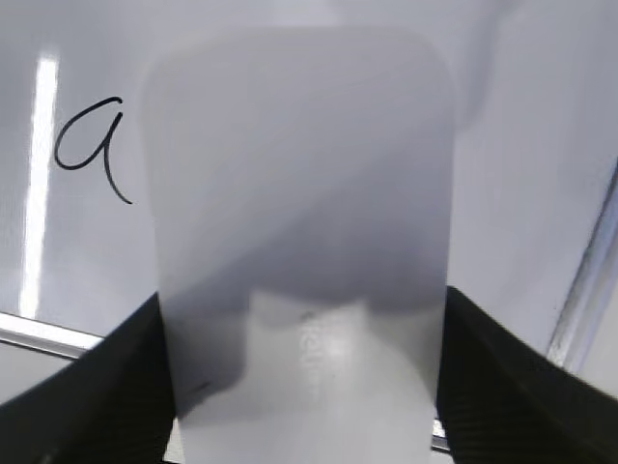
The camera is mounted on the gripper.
Input: Depth estimate for pixel (70, 246), please. Use centimeters. A rough figure will do. Answer in JSON.
Output: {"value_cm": 27}
Input: Tell me which of pixel (99, 296) and pixel (444, 148) sits nearer to the lens. Answer in JSON.
Output: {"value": "pixel (444, 148)"}
Input: Pixel (529, 29) — depth in centimeters? A rough figure will do. Answer in JSON.
Output: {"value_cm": 22}
Input: Please tell me the depth of pixel (558, 76) as seen from the camera. Use centimeters. A rough figure will do. Answer in JSON.
Output: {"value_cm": 23}
Input: Camera-to-pixel (437, 113) range in centimeters? A rough figure will do. Answer in JSON.
Output: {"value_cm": 23}
Input: What's the distance between pixel (529, 29) and pixel (437, 113) in centimeters? A rough figure will do. Answer in JSON.
Output: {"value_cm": 5}
Input: how far is pixel (515, 159) from pixel (444, 148) in real life
Use centimeters. A rough figure will do. Answer in JSON.
Output: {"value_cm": 4}
